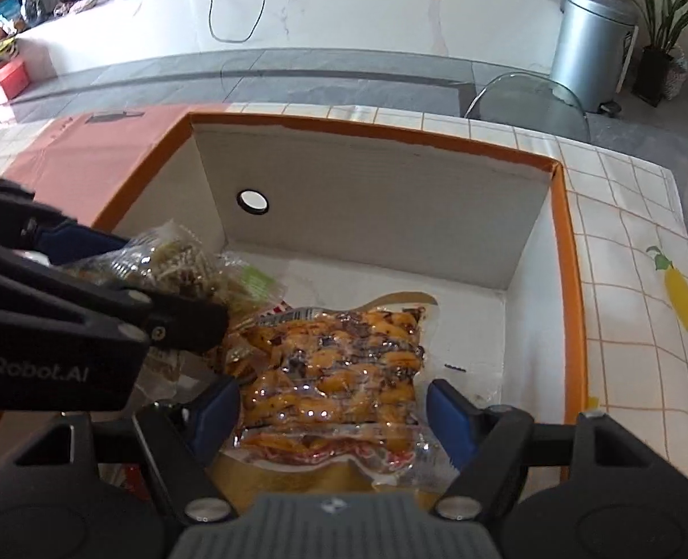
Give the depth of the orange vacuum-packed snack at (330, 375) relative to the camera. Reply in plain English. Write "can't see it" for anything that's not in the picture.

Approximately 137 mm.

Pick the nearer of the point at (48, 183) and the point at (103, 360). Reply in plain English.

The point at (103, 360) sits closer.

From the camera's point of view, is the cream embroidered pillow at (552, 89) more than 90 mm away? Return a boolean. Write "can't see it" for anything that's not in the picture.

can't see it

